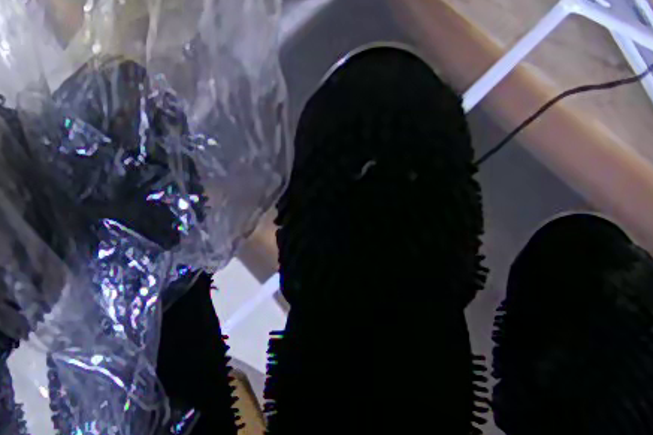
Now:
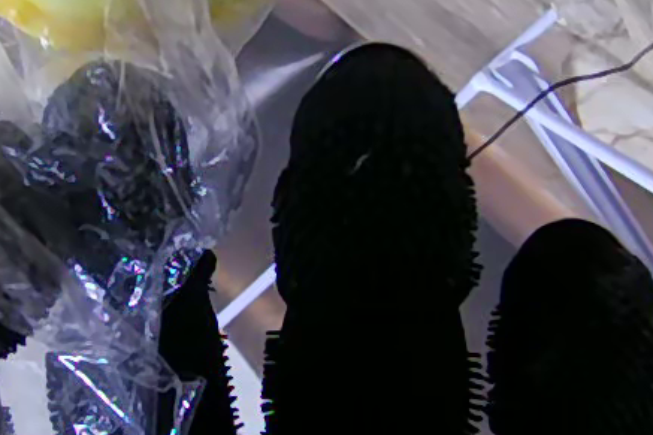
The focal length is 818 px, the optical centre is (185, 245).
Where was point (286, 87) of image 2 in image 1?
[314, 22]
